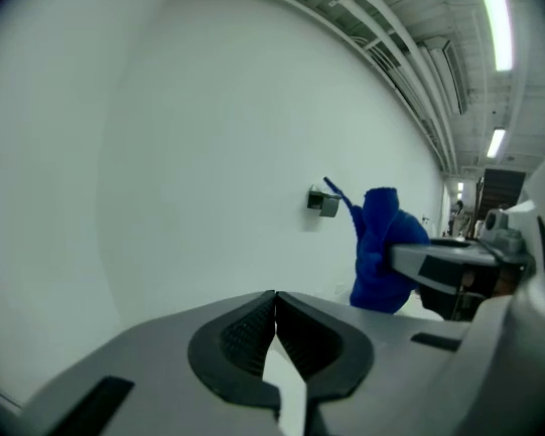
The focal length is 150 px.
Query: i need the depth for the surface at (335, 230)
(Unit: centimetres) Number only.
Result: 100
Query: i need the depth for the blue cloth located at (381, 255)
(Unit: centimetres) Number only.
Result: 12
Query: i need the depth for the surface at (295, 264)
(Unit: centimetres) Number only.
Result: 88
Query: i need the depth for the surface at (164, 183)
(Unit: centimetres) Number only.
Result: 53
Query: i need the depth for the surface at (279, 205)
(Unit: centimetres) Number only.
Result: 78
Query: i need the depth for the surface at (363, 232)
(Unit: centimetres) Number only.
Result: 14
